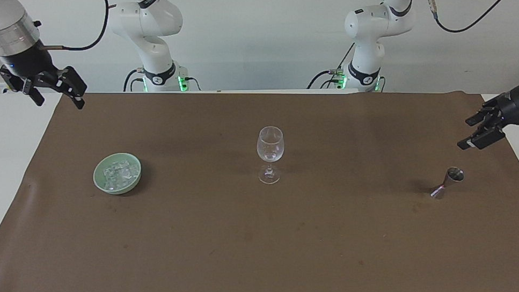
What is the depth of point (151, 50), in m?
1.183
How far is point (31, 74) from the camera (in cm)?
60.1
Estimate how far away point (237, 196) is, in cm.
99.1
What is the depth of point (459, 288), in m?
0.847
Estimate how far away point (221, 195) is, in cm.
99.1
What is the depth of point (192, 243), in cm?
90.4
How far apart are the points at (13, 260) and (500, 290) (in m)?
1.268
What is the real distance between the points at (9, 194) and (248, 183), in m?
0.710
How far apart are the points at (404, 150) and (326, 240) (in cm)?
43.2
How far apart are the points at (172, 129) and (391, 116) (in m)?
0.778
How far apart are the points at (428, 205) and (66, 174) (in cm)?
110.8
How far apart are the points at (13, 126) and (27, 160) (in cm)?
17.9
